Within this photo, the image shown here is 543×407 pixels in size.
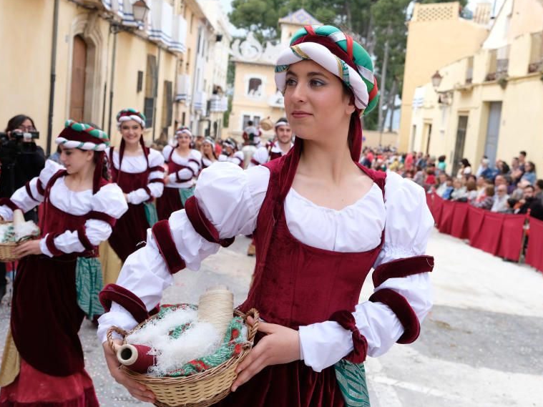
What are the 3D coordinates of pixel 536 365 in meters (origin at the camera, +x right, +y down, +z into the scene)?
(2.41, 1.47, 5.93)

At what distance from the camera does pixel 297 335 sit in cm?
200

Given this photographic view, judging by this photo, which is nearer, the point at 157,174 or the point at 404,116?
the point at 157,174

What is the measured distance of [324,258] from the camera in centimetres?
206

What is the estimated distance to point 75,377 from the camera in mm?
4212

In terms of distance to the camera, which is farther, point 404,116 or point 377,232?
point 404,116

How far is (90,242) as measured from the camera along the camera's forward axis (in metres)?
4.11

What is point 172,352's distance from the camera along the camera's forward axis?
5.93 feet

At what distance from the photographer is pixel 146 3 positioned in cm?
1746

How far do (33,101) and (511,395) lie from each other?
10234mm

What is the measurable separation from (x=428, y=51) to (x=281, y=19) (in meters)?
14.8

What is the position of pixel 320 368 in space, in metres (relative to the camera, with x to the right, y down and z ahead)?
(0.15, 0.50, 2.01)

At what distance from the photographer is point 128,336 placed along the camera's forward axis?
1.89 meters

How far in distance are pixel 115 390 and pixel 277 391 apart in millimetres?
2949

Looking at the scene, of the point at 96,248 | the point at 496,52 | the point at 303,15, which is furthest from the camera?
the point at 303,15

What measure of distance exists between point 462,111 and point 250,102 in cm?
2764

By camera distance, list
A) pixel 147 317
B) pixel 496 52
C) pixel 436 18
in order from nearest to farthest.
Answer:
1. pixel 147 317
2. pixel 496 52
3. pixel 436 18

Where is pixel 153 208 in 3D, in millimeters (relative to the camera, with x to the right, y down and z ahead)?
(-1313, 56, 7413)

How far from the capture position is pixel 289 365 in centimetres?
207

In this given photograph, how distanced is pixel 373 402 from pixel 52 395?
2189 mm

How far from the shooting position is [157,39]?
67.7 feet

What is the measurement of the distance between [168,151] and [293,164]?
805 cm

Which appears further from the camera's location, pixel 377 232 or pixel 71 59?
pixel 71 59
